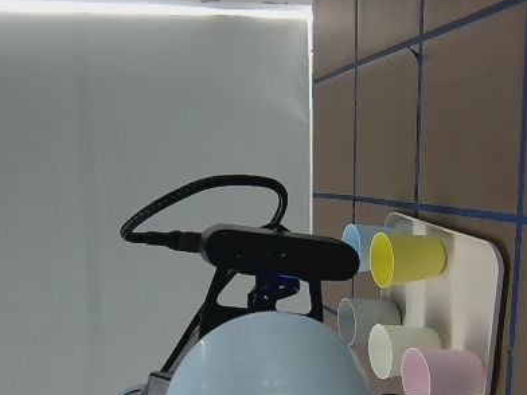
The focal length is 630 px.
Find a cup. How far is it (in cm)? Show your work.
Location: (401, 257)
Endpoints: (370, 259), (445, 259)
Apparent span = 445 - 370 = 75 px
Physical span ≈ 10.3 cm
Distance from the camera = focal length · physical span / apparent span = 630 · 10.3 / 75 = 86.5 cm
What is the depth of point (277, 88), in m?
1.577
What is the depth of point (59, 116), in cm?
149.5
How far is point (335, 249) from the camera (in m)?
0.343
